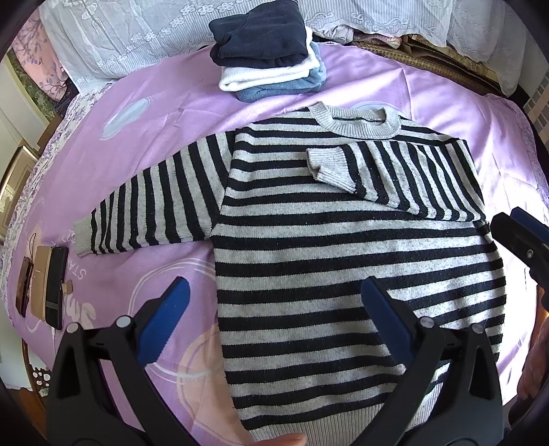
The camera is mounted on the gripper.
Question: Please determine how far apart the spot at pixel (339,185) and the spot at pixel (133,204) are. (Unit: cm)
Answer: Roughly 28.0 centimeters in a straight line.

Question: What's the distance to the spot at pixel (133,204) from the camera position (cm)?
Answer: 25.4 centimeters from the camera.

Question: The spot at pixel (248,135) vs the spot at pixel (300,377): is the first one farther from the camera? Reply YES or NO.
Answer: YES

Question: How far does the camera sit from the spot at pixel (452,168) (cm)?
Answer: Maybe 25.1 centimeters.

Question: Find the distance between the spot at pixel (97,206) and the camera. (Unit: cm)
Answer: 27.3 centimeters.

